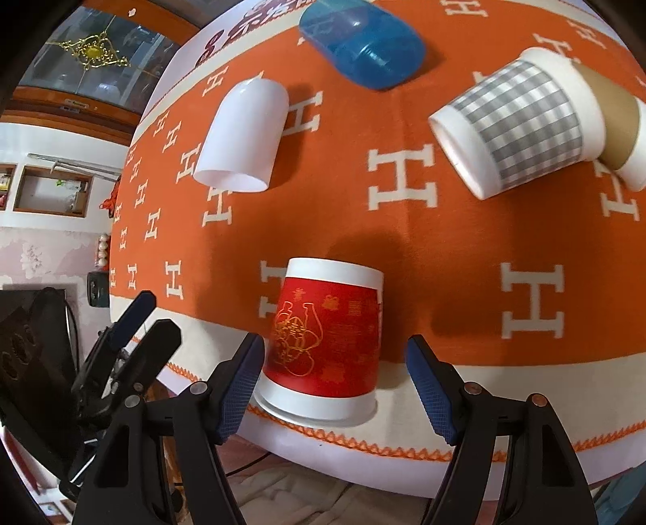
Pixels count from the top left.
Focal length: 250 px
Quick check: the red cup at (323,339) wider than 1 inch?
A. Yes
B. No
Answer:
A
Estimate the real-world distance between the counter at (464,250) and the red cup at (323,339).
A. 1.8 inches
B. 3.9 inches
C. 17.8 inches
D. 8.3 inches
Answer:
B
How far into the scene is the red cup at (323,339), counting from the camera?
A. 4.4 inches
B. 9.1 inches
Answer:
A
